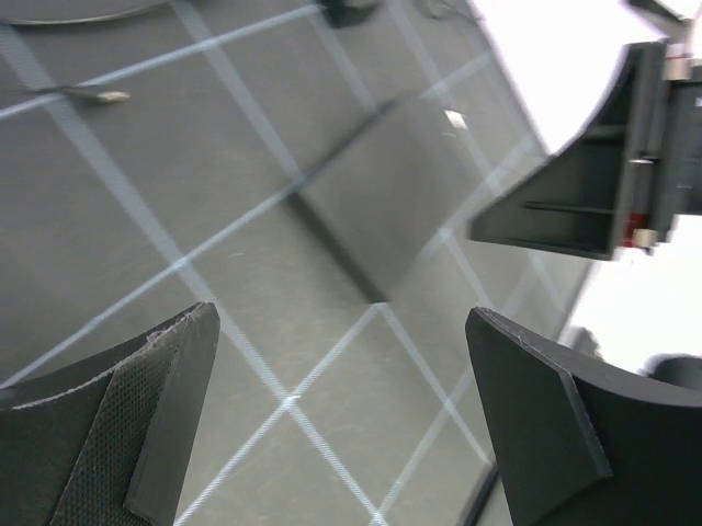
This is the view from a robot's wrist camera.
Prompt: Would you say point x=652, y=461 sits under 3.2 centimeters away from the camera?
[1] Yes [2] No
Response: [2] No

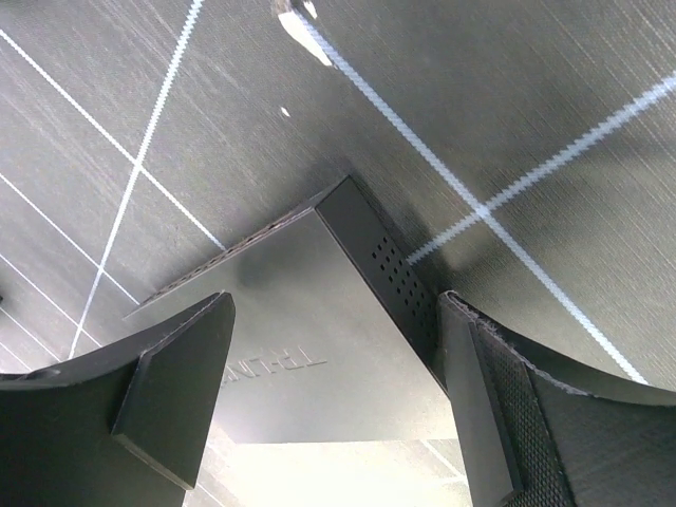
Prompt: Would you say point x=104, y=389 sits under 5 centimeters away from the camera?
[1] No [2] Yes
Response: [1] No

